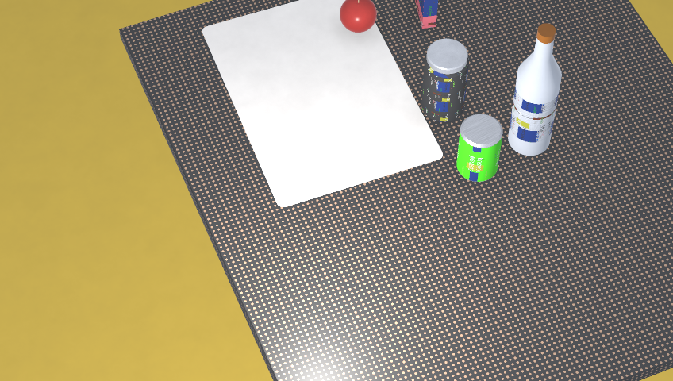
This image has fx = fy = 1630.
Input: Is the bottle at x=536, y=97 less than 2 metres from the camera? (yes/no)
Output: No.
Input: I need the depth offset of the spot at x=76, y=233 relative to the can at x=479, y=148, please.
Output: 0.78 metres.
Input: Checking: how far is the jar at x=444, y=80 from my camera right now?
Output: 2.87 metres.
Input: Estimate how far from the lens the spot at x=484, y=218 is.
Output: 2.86 metres.
Input: How much is the distance from the bottle at x=536, y=97 to the can at x=479, y=148?
Output: 0.13 metres.
